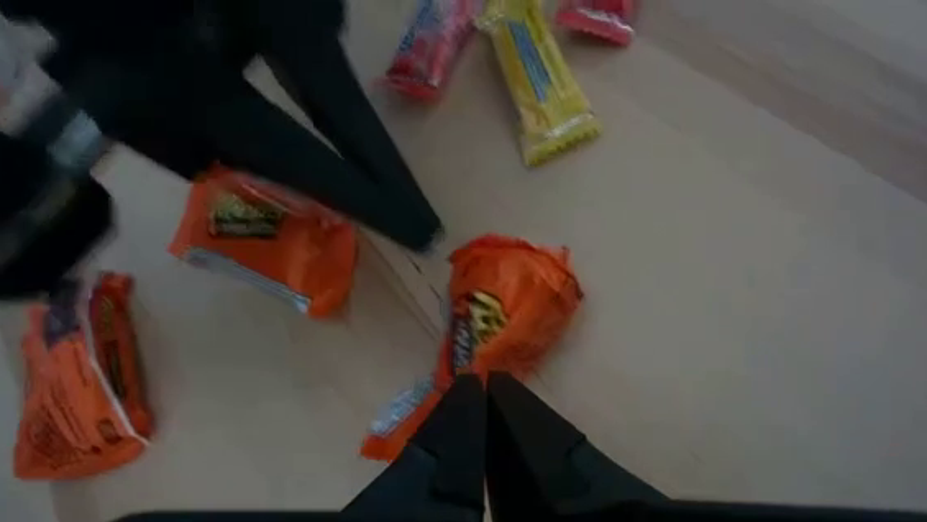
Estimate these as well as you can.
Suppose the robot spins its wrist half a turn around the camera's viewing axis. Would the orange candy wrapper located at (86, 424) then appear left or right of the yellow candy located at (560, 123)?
right
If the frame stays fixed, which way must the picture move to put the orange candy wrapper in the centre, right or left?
right
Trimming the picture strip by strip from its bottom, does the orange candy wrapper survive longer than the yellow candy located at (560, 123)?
no
